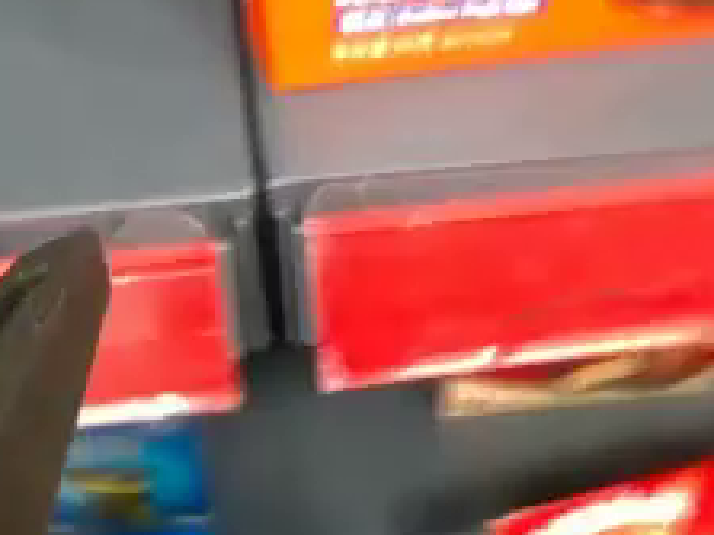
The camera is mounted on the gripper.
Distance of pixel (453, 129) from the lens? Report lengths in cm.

23.7 centimeters

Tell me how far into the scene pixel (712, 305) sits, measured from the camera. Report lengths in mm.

243 millimeters

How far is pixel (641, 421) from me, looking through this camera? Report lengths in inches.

25.9 inches

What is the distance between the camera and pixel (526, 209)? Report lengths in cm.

22.5 centimeters

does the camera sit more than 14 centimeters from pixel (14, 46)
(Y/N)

Y

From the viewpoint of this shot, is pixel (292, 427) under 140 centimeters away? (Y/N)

Y

